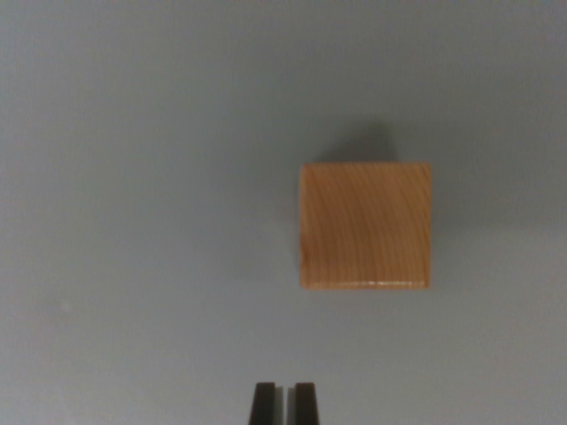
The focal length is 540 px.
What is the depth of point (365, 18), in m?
0.226
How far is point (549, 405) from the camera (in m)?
0.228
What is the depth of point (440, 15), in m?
0.226
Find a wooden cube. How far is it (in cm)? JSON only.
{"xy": [364, 226], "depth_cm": 18.1}
